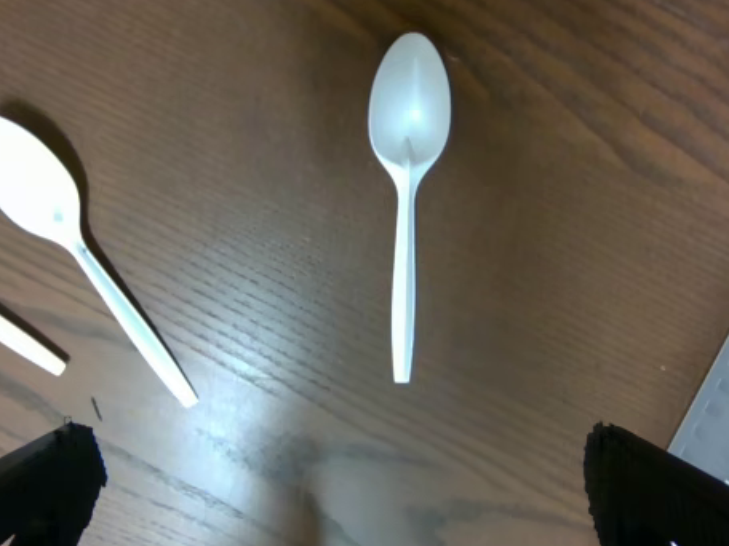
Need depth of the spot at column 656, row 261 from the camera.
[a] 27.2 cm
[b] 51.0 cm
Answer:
a
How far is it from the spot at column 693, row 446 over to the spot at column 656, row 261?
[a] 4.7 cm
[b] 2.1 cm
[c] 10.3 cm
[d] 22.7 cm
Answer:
c
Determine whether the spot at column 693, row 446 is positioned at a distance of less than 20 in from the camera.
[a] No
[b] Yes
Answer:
b
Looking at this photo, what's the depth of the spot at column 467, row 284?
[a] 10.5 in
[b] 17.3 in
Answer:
a
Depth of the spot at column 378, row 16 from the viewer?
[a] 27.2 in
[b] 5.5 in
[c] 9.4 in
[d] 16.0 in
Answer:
c
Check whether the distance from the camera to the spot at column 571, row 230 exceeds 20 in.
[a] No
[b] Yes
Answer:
a
